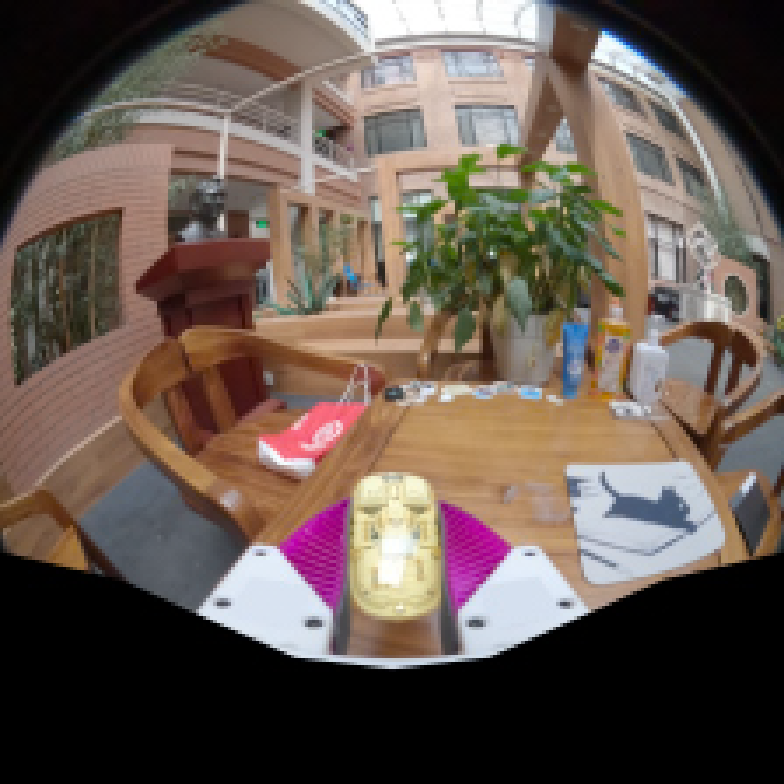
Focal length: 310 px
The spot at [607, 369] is 2.9 inches above the table.
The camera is 10.9 inches above the table.
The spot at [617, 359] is 3.8 inches above the table.
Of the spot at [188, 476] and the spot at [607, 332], the spot at [607, 332] is higher.
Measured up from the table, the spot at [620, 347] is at 4.9 inches.
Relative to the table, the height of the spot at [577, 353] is 3.9 inches.
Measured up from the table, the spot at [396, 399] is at 0.0 inches.
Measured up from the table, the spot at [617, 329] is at 6.4 inches.
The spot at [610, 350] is 4.5 inches above the table.
